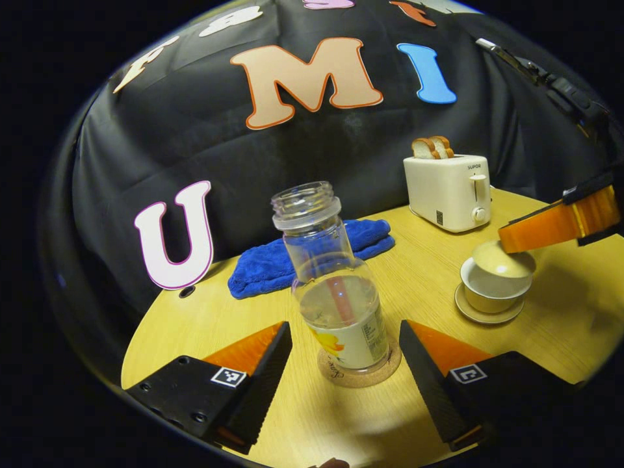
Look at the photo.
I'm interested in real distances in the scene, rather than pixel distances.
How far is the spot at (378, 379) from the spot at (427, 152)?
The actual distance between the spot at (378, 379) and the spot at (427, 152) is close to 0.429 m.
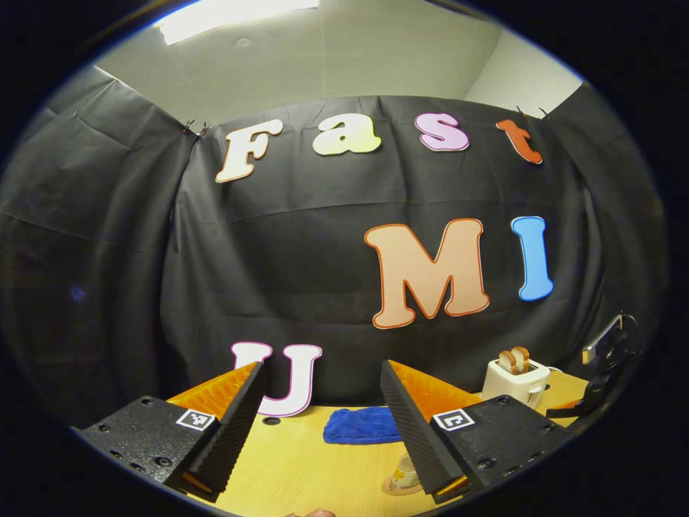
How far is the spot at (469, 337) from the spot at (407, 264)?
The actual distance between the spot at (469, 337) and the spot at (407, 264) is close to 0.308 m.
